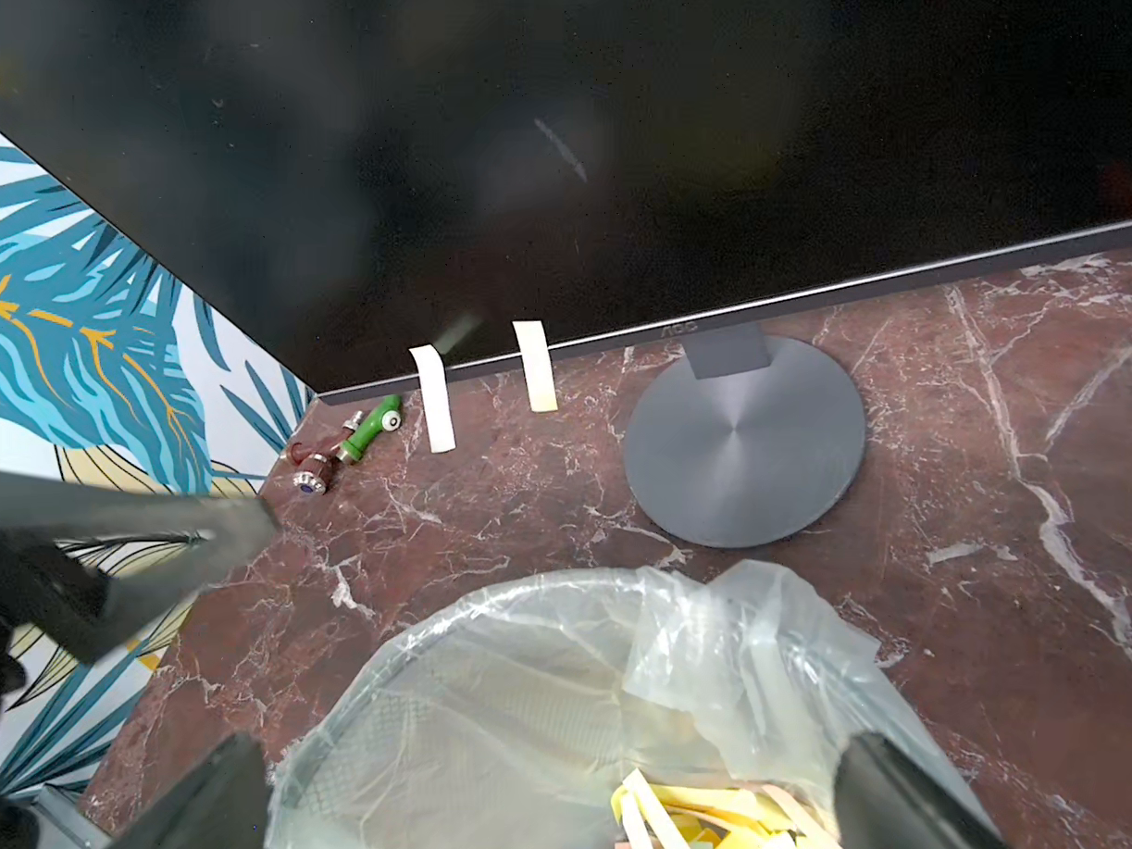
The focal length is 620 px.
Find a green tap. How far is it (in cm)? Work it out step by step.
Location: (351, 450)
Edge pixels: (342, 459), (400, 404)
Size in pixels = sqrt((400 - 342)**2 + (459 - 404)**2) = 80 px
Physical size ~ 9.1 cm
Distance = focal length * physical size / size in pixels = 620 * 9.1 / 80 = 70.5 cm
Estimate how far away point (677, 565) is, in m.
0.496
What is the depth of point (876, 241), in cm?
32.1
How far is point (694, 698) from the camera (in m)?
0.193
